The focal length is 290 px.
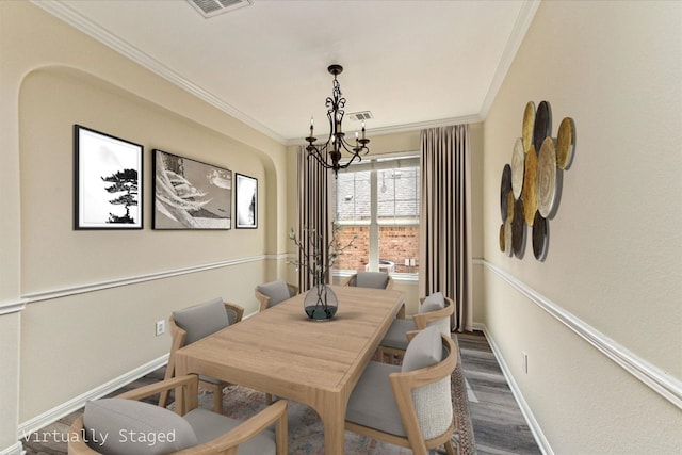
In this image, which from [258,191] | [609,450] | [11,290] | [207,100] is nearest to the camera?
[609,450]

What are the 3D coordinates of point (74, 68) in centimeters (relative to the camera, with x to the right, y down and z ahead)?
(-181, -108, 199)

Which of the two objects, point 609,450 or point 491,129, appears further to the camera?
point 491,129

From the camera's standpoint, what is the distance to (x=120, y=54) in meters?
2.27

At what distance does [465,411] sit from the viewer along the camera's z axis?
81.7 inches

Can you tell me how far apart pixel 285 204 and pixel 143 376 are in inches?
112

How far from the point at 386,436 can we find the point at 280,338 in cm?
71

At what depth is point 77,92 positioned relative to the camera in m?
2.15

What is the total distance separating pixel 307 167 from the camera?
4559 mm

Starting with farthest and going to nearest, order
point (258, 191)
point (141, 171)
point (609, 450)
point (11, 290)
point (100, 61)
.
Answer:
point (258, 191) → point (141, 171) → point (100, 61) → point (11, 290) → point (609, 450)

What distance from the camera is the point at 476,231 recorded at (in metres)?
3.83

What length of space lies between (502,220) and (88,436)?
2.93 m

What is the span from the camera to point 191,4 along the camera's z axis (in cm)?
185

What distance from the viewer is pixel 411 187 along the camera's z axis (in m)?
4.21

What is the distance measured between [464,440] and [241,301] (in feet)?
10.1

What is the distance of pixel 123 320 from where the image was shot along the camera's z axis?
2.47 metres

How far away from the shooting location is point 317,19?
199 centimetres

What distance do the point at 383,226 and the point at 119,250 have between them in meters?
3.14

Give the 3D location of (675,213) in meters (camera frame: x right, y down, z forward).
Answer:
(0.87, -0.04, 0.77)

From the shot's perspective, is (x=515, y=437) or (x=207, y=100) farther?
(x=207, y=100)

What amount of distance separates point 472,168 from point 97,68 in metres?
3.88

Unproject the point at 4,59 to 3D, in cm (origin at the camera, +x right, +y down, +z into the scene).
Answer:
(-190, -95, 165)

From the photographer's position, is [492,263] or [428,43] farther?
[492,263]
